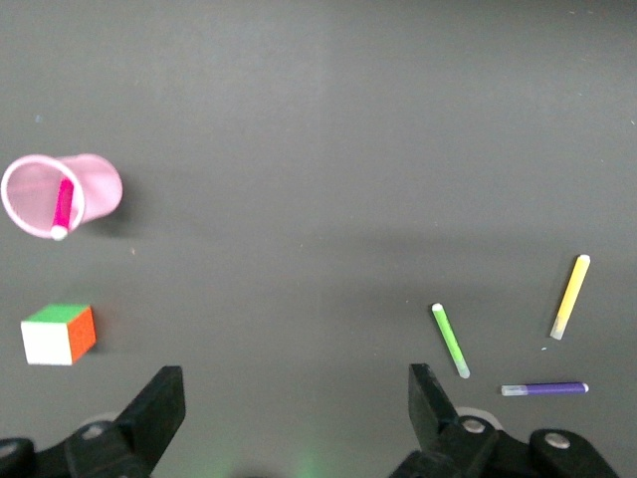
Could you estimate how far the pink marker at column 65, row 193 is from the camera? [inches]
18.1 inches.

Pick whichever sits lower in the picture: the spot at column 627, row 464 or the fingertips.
The spot at column 627, row 464.

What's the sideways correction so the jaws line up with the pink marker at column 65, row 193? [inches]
11.7 inches to the left.

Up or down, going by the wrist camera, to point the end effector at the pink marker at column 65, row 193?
Up.

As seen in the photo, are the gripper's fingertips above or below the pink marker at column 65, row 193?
Below.

